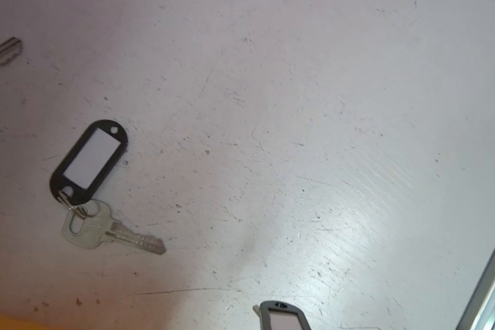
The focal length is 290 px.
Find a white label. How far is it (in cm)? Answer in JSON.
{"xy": [99, 147], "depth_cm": 16.0}
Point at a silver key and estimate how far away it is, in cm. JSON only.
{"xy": [99, 229], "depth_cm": 15.9}
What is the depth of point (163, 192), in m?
0.167
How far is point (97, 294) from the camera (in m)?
0.159
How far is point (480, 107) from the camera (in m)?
0.213
